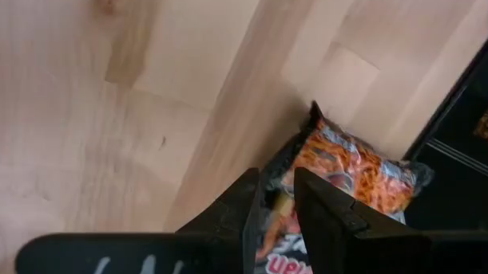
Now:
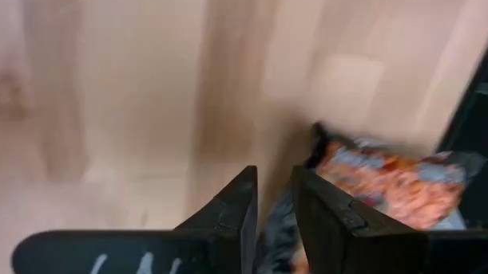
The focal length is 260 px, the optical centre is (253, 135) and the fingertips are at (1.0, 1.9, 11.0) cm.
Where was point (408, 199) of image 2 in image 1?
[372, 186]
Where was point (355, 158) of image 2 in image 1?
[335, 138]
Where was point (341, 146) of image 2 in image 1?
[326, 125]
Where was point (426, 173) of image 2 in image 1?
[389, 170]
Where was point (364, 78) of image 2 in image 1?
[361, 79]
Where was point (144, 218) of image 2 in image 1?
[163, 140]
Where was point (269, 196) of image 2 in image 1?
[261, 156]
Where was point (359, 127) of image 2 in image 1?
[347, 123]
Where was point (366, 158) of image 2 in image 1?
[344, 141]
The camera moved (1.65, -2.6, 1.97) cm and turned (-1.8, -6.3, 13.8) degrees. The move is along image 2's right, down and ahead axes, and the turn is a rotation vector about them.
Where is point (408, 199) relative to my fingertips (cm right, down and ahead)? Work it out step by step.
Match in image 1: (372, 186)
Lens distortion: small
Corrected for the turn = (372, 186) rotated by (1.8, 6.3, -13.8) degrees = (416, 145)
Parallax in y = 145 - 199 = -54 px
Pixels from centre = 145 - 135 = 10 px
Depth = (focal length × move down - pixels from centre × move ahead) / parallax = (260 × (-2.6) - 10 × 1.97) / (-54) = (-676 - 19.7) / (-54) = -695.7 / (-54) = 12.9 cm
Right of the camera = (x - centre x) × depth / focal length = (408 - 253) × 12.9 / 260 = 7.7 cm
Down from the camera = (y - centre y) × depth / focal length = (199 - 135) × 12.9 / 260 = 3.2 cm
From the fingertips = (right, down, depth) - fingertips = (7.7, 3.2, 12.9) - (1.0, 1.9, 11.0) = (6.7, 1.3, 1.9) cm
If I closed now, would that point be between the fingertips? no
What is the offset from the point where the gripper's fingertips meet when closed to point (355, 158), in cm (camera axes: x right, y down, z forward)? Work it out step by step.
Match in image 1: (335, 138)
Lens distortion: small
Corrected for the turn = (335, 138) rotated by (1.8, 6.3, -13.8) degrees = (365, 106)
Parallax in y = 106 - 158 = -52 px
Pixels from centre = 106 - 135 = -29 px
Depth = (focal length × move down - pixels from centre × move ahead) / parallax = (260 × (-2.6) - (-29) × 1.97) / (-52) = (-676 - (-57.13)) / (-52) = -618.87 / (-52) = 11.9 cm
Right of the camera = (x - centre x) × depth / focal length = (355 - 253) × 11.9 / 260 = 4.7 cm
Down from the camera = (y - centre y) × depth / focal length = (158 - 135) × 11.9 / 260 = 1.1 cm
From the fingertips = (right, down, depth) - fingertips = (4.7, 1.1, 11.9) - (1.0, 1.9, 11.0) = (3.7, -0.8, 0.9) cm
If I closed now, would that point be between the fingertips? maybe
